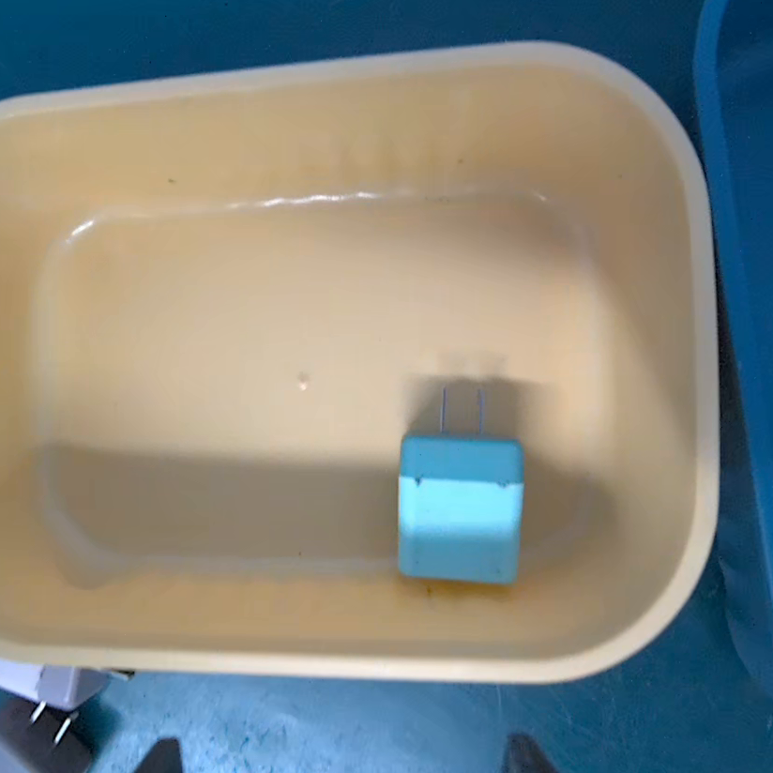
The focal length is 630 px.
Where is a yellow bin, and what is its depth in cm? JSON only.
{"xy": [207, 272], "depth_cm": 24.9}
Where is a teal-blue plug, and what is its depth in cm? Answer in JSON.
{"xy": [457, 471], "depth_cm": 21.0}
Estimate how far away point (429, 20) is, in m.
0.243
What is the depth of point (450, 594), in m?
0.219
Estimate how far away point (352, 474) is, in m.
0.240
